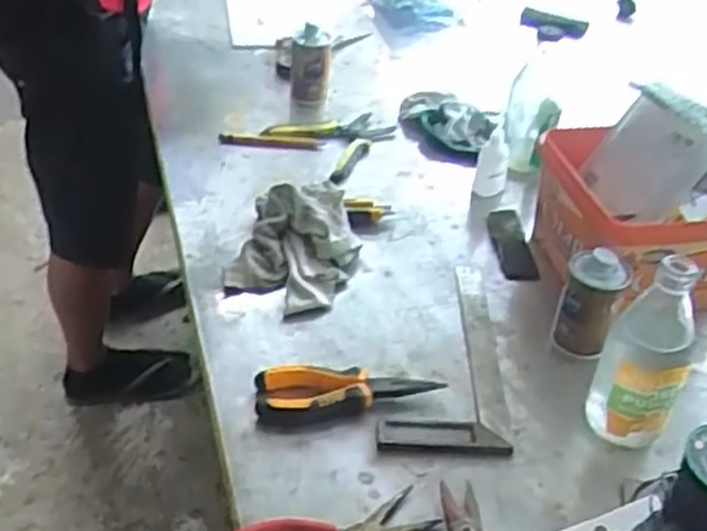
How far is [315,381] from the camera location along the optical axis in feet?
2.347

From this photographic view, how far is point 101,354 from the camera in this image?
1.723m

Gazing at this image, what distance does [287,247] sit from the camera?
854mm

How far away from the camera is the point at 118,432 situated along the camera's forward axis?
5.405 ft

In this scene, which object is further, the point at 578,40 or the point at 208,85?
the point at 578,40

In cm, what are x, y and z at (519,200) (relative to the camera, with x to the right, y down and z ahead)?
(20.5, -8.0, 102.7)

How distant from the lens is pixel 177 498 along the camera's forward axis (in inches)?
59.28

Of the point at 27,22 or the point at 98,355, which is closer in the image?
the point at 27,22

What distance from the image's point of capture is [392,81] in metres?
1.320

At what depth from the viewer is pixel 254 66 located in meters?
1.293

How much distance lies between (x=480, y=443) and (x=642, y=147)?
1.211 feet

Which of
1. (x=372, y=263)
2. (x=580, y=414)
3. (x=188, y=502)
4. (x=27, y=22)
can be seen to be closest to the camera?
(x=580, y=414)

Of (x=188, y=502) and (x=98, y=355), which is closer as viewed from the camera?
(x=188, y=502)

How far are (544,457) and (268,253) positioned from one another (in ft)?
1.121

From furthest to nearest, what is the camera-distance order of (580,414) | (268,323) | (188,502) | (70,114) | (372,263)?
(188,502)
(70,114)
(372,263)
(268,323)
(580,414)

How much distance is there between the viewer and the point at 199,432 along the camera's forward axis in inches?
67.00

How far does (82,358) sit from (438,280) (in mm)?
1015

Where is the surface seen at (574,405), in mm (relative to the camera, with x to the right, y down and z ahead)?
(196, 124, 737)

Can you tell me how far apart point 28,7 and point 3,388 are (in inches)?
36.76

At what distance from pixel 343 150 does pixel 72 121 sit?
0.404 m

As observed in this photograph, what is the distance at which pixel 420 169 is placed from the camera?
3.311 ft

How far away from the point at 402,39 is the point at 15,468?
3.403 ft

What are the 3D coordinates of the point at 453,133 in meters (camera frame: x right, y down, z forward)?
(0.134, -0.176, 1.116)
